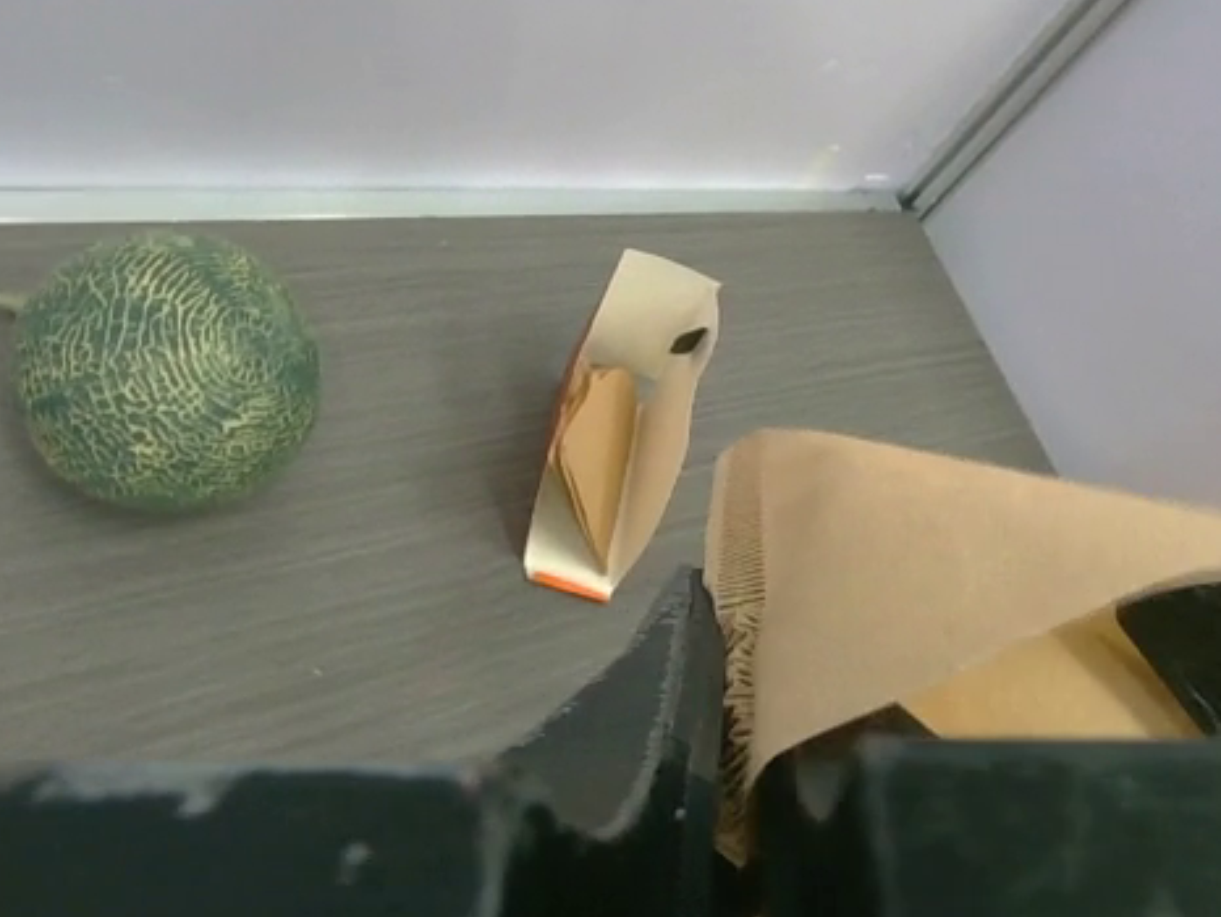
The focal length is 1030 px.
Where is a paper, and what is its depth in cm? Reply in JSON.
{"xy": [645, 347], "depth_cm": 55.6}
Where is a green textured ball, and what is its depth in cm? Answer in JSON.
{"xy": [163, 349], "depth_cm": 39.7}
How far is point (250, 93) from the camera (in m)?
0.542
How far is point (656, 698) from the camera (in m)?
0.096
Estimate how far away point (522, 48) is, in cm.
59.4
